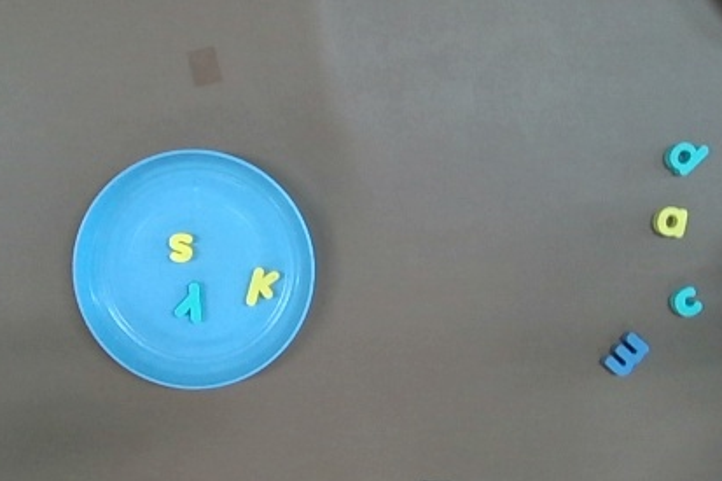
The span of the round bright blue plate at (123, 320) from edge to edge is 20 cm.
